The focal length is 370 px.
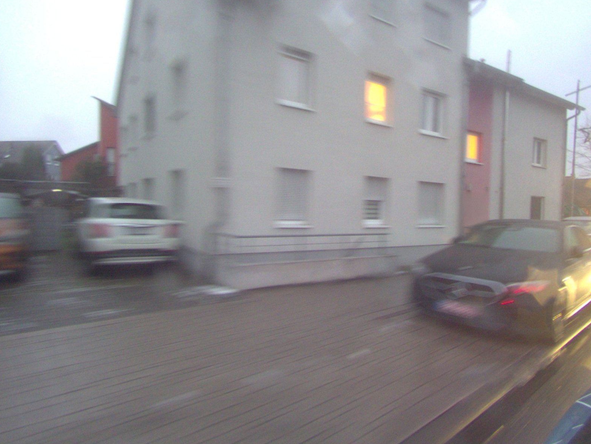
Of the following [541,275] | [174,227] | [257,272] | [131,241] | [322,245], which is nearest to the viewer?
[541,275]

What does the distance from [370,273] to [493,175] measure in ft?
34.4

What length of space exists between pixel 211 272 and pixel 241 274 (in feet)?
3.53

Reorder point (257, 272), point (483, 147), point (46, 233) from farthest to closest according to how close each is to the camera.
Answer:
point (483, 147) → point (46, 233) → point (257, 272)

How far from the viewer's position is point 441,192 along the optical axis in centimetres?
1197

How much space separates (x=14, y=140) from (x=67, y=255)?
195ft

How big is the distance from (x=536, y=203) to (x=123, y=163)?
2004 cm

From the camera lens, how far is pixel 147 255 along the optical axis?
24.4ft

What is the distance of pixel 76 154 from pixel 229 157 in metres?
30.6

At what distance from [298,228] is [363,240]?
5.07ft

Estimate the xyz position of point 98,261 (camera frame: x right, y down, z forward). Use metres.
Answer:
(-3.75, 0.73, 7.03)

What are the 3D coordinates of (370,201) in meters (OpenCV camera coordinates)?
(2.11, -0.56, 10.42)

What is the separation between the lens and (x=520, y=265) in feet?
15.5

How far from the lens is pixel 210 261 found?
7.43 metres

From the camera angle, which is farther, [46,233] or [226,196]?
[46,233]

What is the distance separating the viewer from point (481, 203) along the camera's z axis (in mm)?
14052

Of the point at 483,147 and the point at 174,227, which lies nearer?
the point at 174,227

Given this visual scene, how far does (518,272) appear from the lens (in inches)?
177

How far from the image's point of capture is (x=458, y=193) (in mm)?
12203

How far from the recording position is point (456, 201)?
12149 millimetres

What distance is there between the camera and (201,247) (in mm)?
7993

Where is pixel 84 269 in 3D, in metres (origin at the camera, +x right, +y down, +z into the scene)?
(-4.12, 0.90, 7.21)

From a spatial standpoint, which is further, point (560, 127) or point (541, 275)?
point (560, 127)
